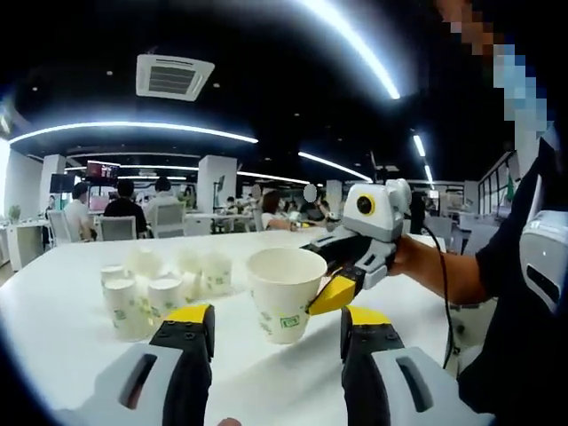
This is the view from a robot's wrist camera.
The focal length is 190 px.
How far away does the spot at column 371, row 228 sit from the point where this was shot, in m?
0.214
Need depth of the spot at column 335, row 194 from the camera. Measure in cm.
518.5
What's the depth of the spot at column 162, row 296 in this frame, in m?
0.196
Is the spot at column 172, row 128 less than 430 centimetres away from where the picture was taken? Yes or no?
yes
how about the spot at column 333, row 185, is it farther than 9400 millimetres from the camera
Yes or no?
no
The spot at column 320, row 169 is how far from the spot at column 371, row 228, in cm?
520.3
